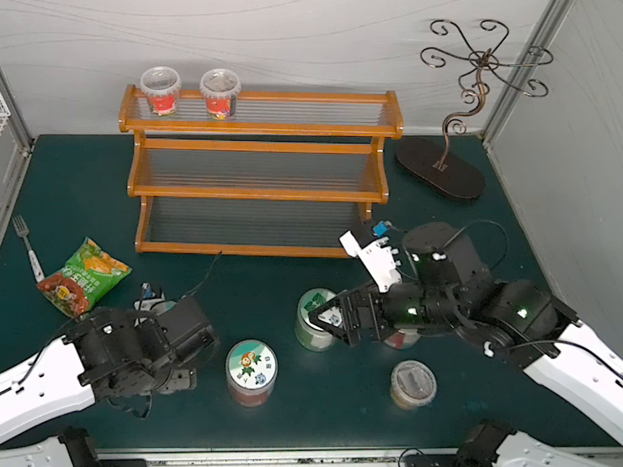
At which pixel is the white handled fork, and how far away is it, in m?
(22, 228), 1.064 m
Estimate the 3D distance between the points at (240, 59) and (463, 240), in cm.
77.3
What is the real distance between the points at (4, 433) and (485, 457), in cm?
59.3
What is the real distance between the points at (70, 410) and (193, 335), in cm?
15.4
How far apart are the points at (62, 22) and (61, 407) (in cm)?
81.2
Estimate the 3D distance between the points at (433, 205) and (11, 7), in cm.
101.9
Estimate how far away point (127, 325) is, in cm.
52.3
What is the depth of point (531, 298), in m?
0.504
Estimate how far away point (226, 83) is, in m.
0.845
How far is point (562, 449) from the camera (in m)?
0.604
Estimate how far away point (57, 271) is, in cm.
95.6
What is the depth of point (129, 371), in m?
0.489
